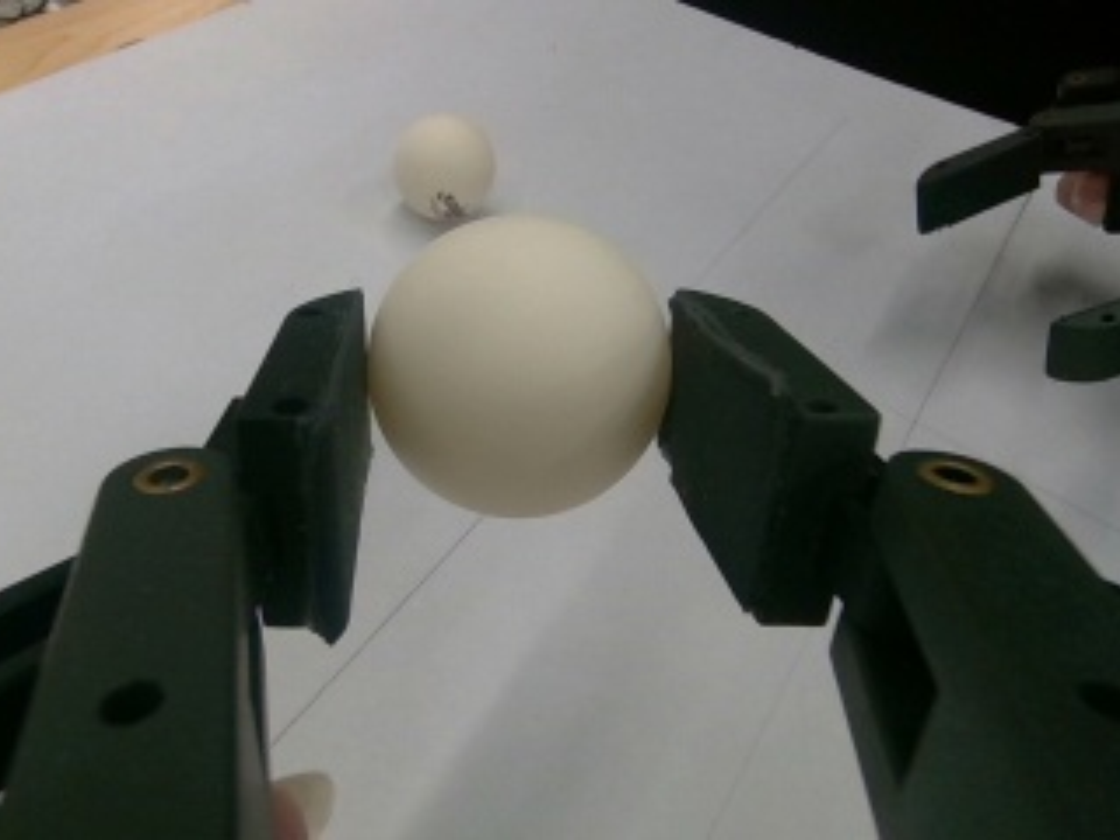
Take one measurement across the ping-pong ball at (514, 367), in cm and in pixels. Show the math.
Physical size: about 4.1 cm
Edges: (369, 367), (670, 367)
Size in the image = 670 - 369 = 301 px
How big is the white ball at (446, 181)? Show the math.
Physical size: about 3.7 cm
Edges: (446, 117), (446, 218)
Size in the image = 218 - 117 = 101 px
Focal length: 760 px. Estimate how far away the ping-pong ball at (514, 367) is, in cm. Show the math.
Depth = focal length * physical size / size in the image = 760 * 4.1 / 301 = 10.4 cm
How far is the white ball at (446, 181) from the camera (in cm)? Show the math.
Depth = focal length * physical size / size in the image = 760 * 3.7 / 101 = 27.8 cm
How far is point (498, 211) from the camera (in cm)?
31.7
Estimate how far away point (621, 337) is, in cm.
9.8
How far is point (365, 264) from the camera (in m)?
0.289
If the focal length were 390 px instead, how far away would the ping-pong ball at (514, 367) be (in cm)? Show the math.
Depth = focal length * physical size / size in the image = 390 * 4.1 / 301 = 5.3 cm
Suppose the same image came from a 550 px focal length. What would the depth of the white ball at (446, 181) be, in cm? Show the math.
Depth = focal length * physical size / size in the image = 550 * 3.7 / 101 = 20.1 cm
